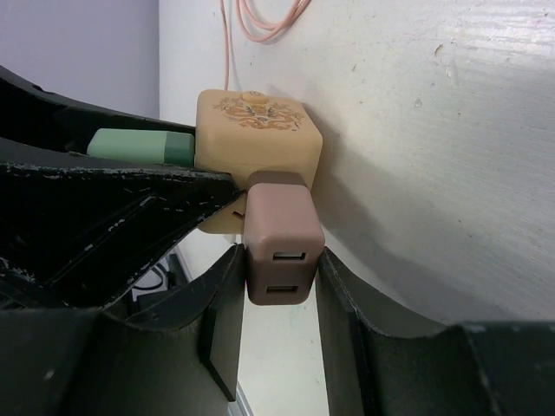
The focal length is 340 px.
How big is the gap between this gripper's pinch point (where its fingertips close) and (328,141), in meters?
0.065

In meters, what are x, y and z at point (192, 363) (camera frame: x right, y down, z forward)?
(-0.017, 0.028, 0.063)

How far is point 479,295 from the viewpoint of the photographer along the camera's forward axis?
110 millimetres

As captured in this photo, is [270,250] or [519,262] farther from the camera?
[270,250]

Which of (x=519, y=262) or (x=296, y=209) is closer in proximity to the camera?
(x=519, y=262)

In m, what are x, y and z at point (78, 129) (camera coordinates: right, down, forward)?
(-0.100, -0.041, 0.163)

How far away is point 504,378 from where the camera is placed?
1.18 inches

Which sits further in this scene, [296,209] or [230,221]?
[230,221]

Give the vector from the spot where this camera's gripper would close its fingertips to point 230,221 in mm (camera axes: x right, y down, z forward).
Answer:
(-25, -14, 16)

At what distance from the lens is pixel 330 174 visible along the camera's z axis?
17.6 centimetres

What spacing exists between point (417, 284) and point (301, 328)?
104mm

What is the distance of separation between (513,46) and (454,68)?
0.018m

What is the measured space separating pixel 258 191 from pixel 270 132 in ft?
0.090

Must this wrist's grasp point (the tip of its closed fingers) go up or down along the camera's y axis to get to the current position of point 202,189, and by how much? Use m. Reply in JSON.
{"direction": "up", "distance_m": 0.028}

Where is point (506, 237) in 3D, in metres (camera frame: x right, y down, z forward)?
(0.067, 0.007, 0.101)

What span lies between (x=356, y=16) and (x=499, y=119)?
0.082 meters

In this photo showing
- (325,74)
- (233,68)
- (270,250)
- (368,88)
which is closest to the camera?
(270,250)

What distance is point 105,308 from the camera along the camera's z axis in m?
0.136

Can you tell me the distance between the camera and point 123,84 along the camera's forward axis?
22.56 inches

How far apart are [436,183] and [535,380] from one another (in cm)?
10.0

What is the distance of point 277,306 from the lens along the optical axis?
0.246 m

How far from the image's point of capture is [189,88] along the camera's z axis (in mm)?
403

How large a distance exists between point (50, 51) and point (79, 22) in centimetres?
6.1

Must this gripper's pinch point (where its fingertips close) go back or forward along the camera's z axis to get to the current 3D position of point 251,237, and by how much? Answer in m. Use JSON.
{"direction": "back", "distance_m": 0.020}

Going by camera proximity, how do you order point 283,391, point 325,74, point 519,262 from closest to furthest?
point 519,262 → point 325,74 → point 283,391

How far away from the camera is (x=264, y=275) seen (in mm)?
132

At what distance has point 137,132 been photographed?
0.157 metres
